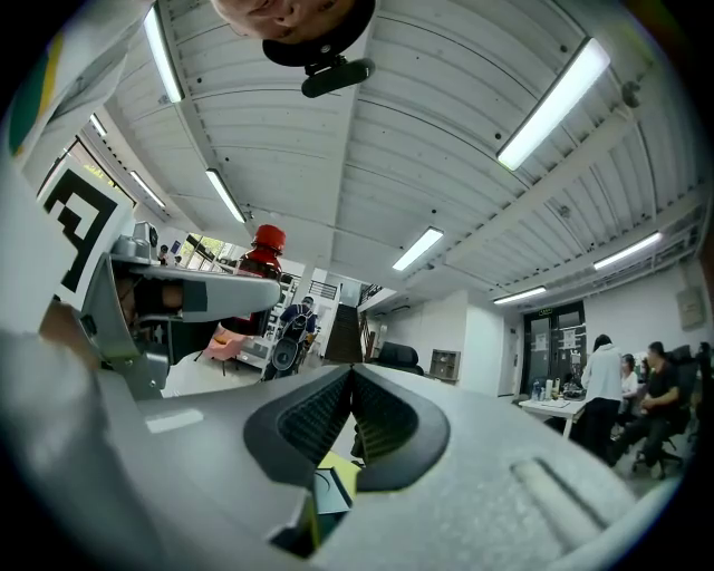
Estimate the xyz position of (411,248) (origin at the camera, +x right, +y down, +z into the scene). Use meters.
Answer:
(0.737, -0.450, 2.156)

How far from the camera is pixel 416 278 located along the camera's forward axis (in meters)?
3.52

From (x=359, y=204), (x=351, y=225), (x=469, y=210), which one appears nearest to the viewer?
(x=469, y=210)

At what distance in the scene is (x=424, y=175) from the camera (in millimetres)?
1537

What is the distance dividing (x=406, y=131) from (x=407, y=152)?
214 millimetres

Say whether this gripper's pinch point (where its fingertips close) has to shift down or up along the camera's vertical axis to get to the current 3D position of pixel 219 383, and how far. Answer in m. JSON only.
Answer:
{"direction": "down", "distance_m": 1.304}

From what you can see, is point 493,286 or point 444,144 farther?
point 493,286

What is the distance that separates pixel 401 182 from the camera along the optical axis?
5.569 feet

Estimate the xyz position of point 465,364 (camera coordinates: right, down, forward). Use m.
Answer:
(2.275, 1.695, 2.930)

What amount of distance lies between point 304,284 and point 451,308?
350.9cm

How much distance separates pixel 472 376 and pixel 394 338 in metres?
2.69

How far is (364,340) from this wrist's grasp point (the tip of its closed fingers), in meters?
5.82

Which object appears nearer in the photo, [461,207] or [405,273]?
[461,207]

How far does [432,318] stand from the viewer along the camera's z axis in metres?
4.15

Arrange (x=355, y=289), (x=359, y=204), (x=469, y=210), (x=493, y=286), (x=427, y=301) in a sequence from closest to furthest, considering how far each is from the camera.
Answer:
(x=469, y=210) < (x=359, y=204) < (x=493, y=286) < (x=427, y=301) < (x=355, y=289)

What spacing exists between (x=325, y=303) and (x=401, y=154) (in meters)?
5.24

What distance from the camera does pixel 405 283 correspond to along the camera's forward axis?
157.81 inches

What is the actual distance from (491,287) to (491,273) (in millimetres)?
637

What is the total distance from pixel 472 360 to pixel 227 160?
557.1 cm

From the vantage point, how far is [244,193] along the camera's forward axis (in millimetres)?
2322

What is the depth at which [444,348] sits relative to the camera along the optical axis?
344.4cm

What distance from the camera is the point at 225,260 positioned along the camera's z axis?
326.3 centimetres

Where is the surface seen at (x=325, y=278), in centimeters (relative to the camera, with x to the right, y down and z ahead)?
(-111.4, -14.1, 618.7)

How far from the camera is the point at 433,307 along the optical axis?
424.4 centimetres

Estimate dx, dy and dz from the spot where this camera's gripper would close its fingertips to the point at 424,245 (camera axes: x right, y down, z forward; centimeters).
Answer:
(87.5, -50.7, 190.8)

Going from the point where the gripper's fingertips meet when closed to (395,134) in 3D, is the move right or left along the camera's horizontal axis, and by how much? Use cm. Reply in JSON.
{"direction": "right", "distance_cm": 36.9}
